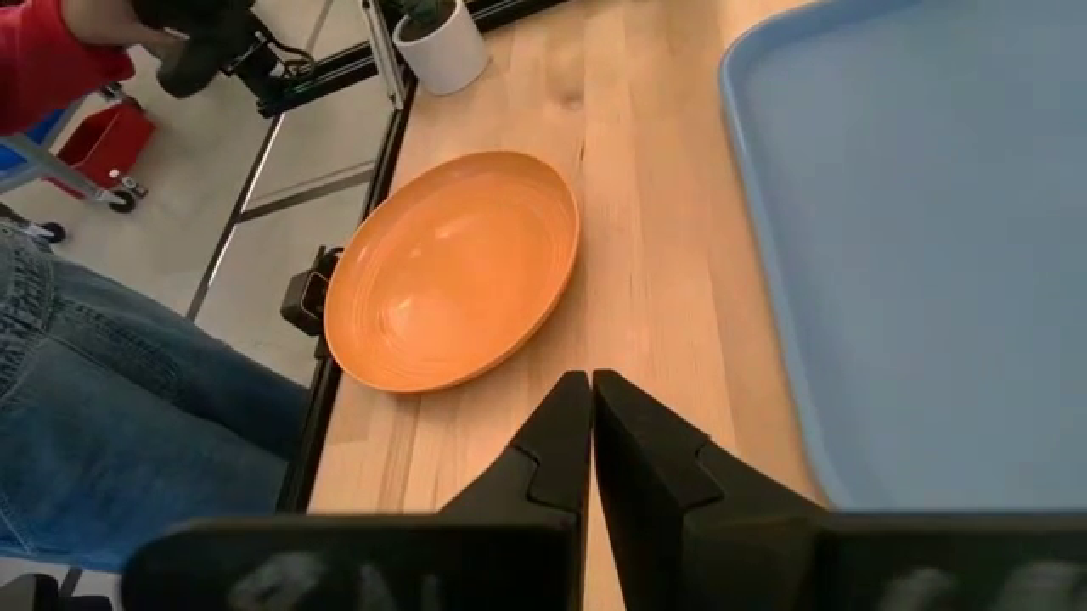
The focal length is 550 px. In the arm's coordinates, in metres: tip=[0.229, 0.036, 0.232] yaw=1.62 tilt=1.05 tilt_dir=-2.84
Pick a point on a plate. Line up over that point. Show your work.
Plate: pixel (454, 269)
Where the gripper would land: (745, 589)
Gap right in the image ≈ -0.201 m
Gap up in the image ≈ 0.278 m
Image right, in the arm's axes = (cos(yaw), sin(yaw)) = (cos(1.62), sin(1.62)) = (-0.049, 0.999)
Image up, in the arm's axes = (-sin(yaw), cos(yaw)) = (-0.999, -0.049)
Move = gap right × image right + gap up × image up = -0.201 × (-0.049, 0.999) + 0.278 × (-0.999, -0.049) = (-0.268, -0.214) m
Target = tip + move = (0.229, 0.036) + (-0.268, -0.214) = (-0.039, -0.178) m
Distance to move = √((-0.268)² + (-0.214)²) = 0.343 m
Lined up already (within 0.02 m)? 0.343 ≥ 0.02, so no
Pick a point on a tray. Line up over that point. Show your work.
Tray: pixel (907, 100)
Where the gripper would land: (745, 589)
Gap right in the image ≈ 0.187 m
Gap up in the image ≈ 0.316 m
Image right, in the arm's axes = (cos(yaw), sin(yaw)) = (cos(1.62), sin(1.62)) = (-0.049, 0.999)
Image up, in the arm's axes = (-sin(yaw), cos(yaw)) = (-0.999, -0.049)
Move = gap right × image right + gap up × image up = 0.187 × (-0.049, 0.999) + 0.316 × (-0.999, -0.049) = (-0.325, 0.171) m
Target = tip + move = (0.229, 0.036) + (-0.325, 0.171) = (-0.096, 0.207) m
Distance to move = √((-0.325)² + 0.171²) = 0.367 m
Lined up already (within 0.02 m)? 0.367 ≥ 0.02, so no
